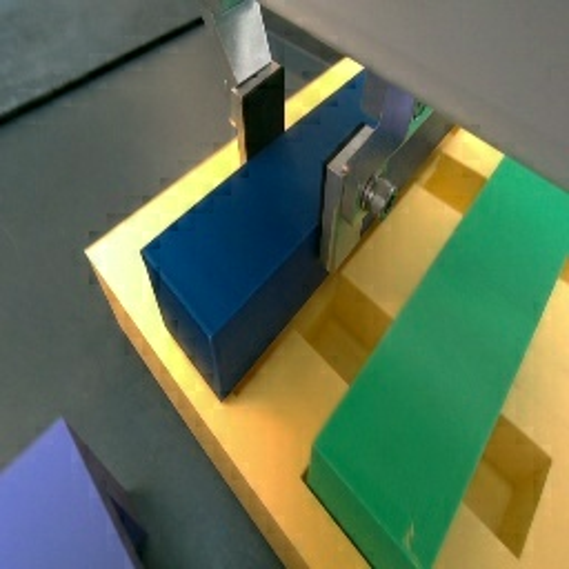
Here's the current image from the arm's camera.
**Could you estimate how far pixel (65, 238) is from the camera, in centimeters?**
25.1 cm, roughly.

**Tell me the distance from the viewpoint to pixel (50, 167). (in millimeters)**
About 290 mm from the camera.

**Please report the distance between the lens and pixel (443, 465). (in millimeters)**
Maybe 96 mm.

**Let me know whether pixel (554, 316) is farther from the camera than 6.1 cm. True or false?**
true

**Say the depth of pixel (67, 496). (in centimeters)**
Its depth is about 10.5 cm.

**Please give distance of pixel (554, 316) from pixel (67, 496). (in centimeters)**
19.6 cm

